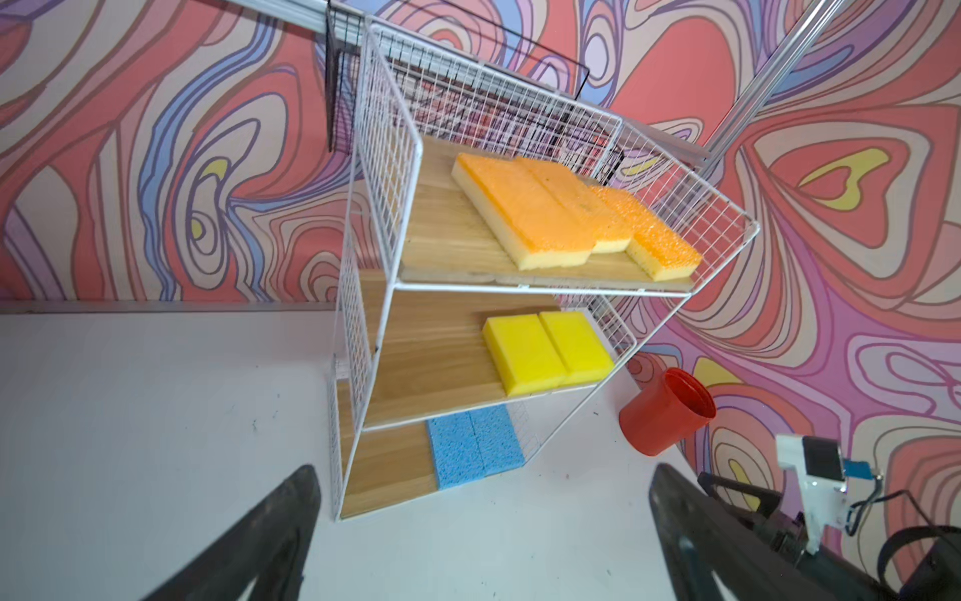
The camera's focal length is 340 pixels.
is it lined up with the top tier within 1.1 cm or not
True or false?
false
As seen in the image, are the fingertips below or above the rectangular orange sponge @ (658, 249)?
In the image, the fingertips are below the rectangular orange sponge @ (658, 249).
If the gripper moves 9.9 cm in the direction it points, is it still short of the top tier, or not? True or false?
true
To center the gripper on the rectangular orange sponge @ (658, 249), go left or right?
My answer: right.
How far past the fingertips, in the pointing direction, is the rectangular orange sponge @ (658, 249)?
Close to 22.2 cm.
